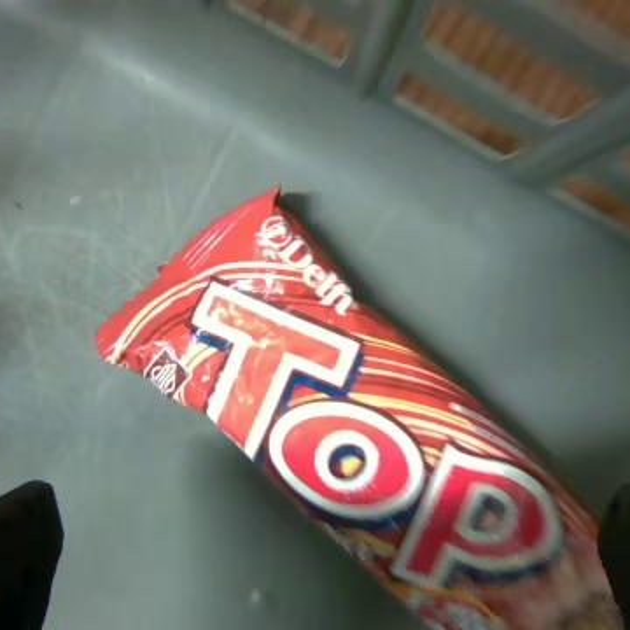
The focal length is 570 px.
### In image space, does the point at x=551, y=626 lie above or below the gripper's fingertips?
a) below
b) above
a) below

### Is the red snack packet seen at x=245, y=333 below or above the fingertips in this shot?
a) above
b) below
a) above

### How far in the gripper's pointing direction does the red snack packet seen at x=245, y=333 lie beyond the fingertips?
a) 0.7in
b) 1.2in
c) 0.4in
b) 1.2in

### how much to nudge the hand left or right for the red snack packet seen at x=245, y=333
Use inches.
Left: 0.6in

